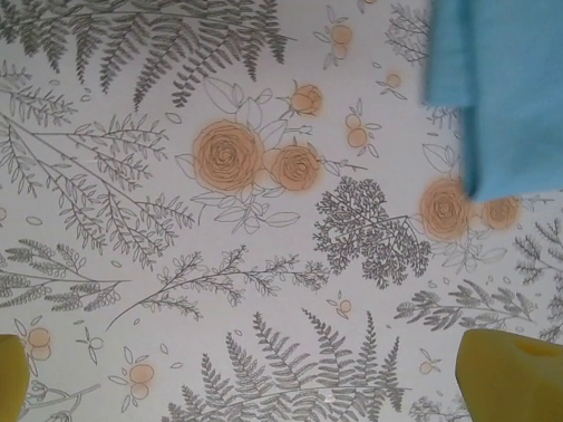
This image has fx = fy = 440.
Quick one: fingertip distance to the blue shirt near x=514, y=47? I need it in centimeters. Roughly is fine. The fingertips are 28 cm from the blue shirt near x=514, y=47.
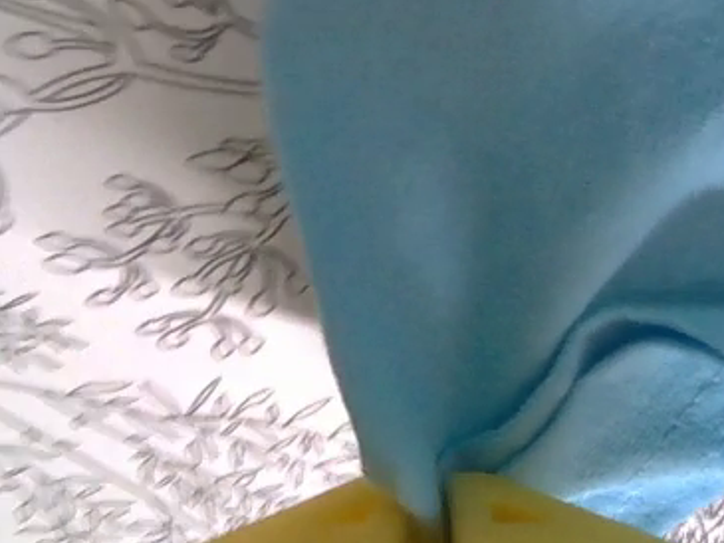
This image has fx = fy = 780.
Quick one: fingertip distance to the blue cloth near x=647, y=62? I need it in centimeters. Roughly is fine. The fingertips are 6 cm from the blue cloth near x=647, y=62.
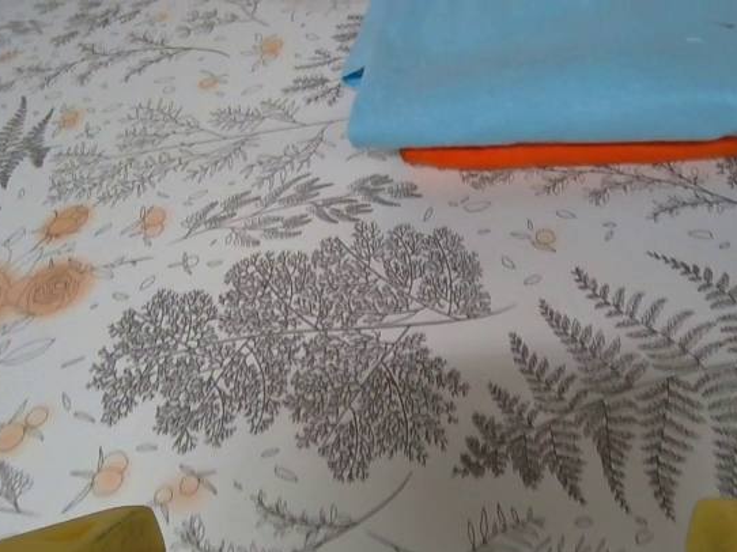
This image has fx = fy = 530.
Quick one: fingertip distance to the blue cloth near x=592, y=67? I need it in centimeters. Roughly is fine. The fingertips are 18 cm from the blue cloth near x=592, y=67.
